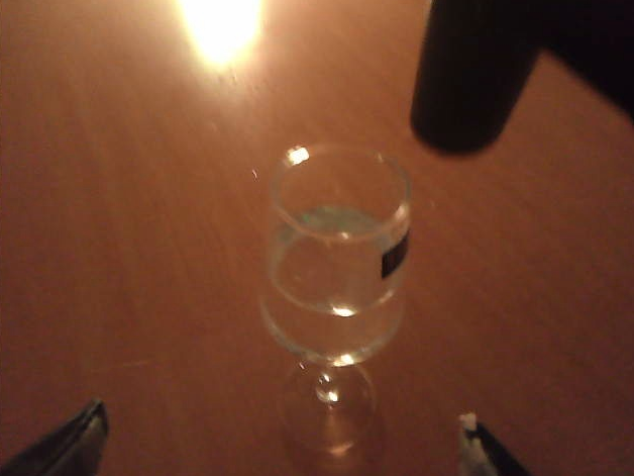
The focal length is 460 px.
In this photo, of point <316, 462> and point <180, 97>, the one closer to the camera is point <316, 462>.
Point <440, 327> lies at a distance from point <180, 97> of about 18.7 in.
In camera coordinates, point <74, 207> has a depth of 19.7 in.
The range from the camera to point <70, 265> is 17.6 in.
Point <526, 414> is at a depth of 13.6 in.
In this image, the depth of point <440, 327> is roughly 15.6 in.
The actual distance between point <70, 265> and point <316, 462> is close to 11.7 in.
